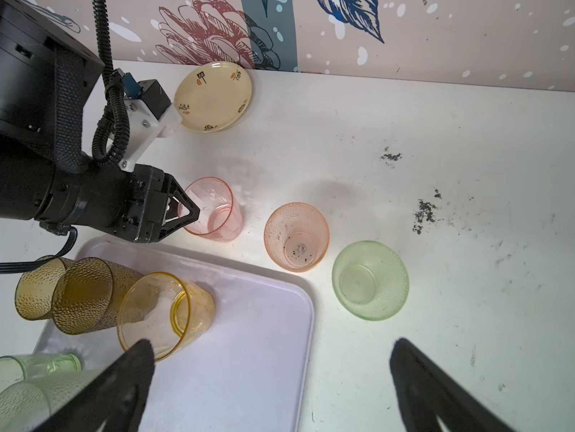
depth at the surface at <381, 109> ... 40.3 centimeters
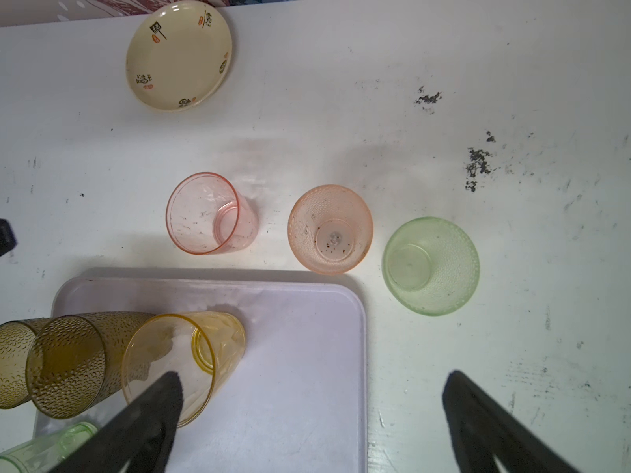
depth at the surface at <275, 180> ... 32.4 centimeters
